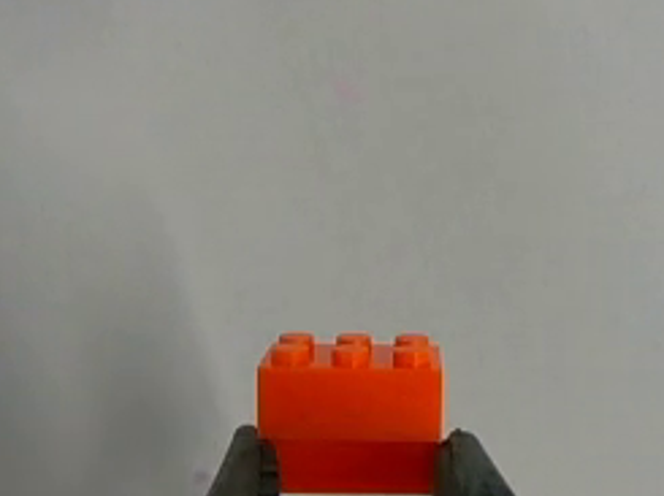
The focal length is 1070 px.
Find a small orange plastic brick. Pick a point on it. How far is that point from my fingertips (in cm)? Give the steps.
Where the fingertips would meet: at (362, 462), depth: about 14.9 cm
Small orange plastic brick: at (348, 410), depth: about 13.9 cm
Ahead = object depth - fingertip depth = 13.9 - 14.9 = -1.0 cm
Right of the fingertips: about -0.2 cm
Down from the fingertips: about -0.8 cm
Distance = sqrt(ahead^2 + right^2 + down^2) = sqrt((-1.0)^2 + (-0.2)^2 + (-0.8)^2) = 1.3 cm
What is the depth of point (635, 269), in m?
0.304
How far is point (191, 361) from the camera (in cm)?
25.9
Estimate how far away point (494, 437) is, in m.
0.280
